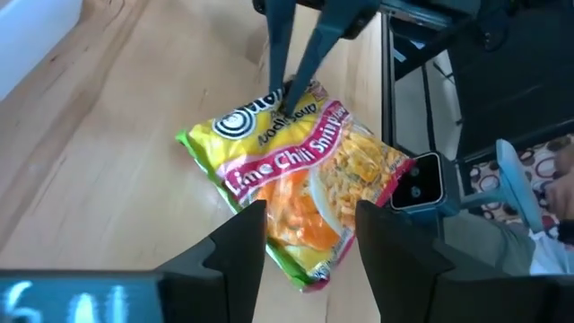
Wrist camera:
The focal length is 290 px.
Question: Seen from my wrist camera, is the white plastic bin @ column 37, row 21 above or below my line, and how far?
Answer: 7.1 centimetres up

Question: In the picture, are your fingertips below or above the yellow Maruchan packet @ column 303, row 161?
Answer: below

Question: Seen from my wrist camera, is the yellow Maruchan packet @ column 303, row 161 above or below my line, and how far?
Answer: 0.2 centimetres up

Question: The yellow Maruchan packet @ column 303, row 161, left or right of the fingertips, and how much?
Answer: 0.2 centimetres to the left

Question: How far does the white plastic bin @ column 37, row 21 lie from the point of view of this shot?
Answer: 12.1 centimetres

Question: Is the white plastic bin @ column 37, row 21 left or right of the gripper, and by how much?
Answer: 11.6 centimetres to the left

